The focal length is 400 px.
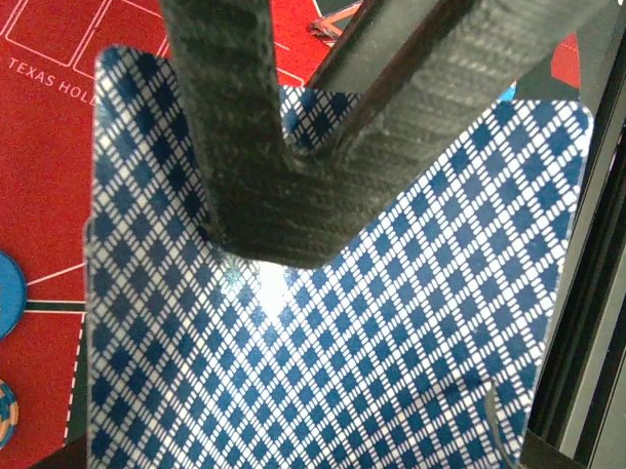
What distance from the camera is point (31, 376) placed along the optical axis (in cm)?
18.7

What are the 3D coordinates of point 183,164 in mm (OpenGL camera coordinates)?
(-16, 9, -51)

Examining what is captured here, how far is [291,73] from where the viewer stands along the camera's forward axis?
213mm

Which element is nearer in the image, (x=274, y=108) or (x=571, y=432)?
(x=274, y=108)

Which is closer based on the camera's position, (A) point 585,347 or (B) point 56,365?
(B) point 56,365

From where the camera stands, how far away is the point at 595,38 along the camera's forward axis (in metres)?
0.23

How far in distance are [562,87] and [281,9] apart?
0.531 ft

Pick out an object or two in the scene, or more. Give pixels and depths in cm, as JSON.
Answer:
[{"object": "rectangular playing card", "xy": [320, 383], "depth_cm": 5.4}]

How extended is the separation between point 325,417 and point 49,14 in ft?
0.81

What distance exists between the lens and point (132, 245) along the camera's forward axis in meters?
0.05

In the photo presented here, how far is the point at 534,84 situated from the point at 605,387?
168 millimetres

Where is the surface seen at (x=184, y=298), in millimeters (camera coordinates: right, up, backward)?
(-16, -8, -51)

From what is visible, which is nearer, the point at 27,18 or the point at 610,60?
the point at 27,18

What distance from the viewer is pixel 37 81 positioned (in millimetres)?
202

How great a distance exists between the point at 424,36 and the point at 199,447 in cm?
5.8

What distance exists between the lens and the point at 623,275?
21.7 cm

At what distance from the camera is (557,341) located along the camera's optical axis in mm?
216

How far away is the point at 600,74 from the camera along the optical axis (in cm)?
23.3
